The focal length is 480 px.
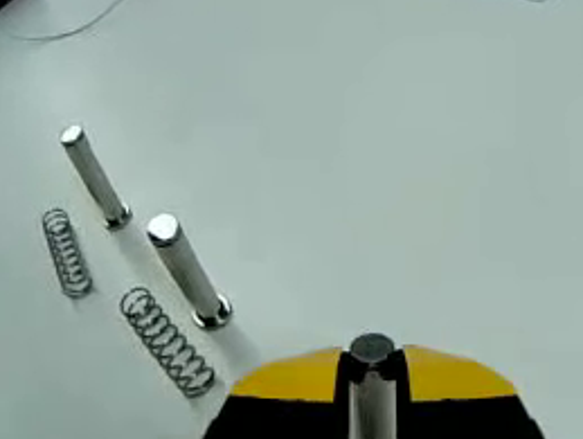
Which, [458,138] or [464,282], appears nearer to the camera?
[464,282]

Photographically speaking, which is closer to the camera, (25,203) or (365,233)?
(365,233)

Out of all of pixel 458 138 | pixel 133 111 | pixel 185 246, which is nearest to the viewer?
pixel 185 246

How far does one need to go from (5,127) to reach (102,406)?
0.813 ft

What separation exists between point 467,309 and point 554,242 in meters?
0.054

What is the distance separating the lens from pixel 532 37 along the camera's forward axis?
0.968ft

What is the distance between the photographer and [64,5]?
1.543 ft

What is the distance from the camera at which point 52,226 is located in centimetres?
24.0

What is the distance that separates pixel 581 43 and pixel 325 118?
20.2 centimetres

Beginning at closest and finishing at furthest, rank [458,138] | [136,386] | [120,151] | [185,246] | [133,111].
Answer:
[185,246] → [136,386] → [458,138] → [120,151] → [133,111]

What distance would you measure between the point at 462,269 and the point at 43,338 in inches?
7.55

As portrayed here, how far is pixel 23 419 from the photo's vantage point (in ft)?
0.564

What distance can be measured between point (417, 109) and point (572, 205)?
0.106 metres

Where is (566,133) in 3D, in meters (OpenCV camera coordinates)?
(0.151, -0.043, 0.228)

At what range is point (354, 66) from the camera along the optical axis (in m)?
0.297

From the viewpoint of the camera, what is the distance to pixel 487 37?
0.989ft

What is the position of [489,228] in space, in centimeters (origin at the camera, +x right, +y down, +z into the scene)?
(8.8, 0.6, 20.0)

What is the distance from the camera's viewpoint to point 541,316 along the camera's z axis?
6.62 inches

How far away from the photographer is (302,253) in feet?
0.689

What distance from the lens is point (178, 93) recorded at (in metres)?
0.308

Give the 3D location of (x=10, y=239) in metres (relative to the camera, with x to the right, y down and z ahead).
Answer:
(-0.164, 0.019, 0.242)

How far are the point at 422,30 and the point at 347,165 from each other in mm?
150

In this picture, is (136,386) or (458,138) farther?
(458,138)
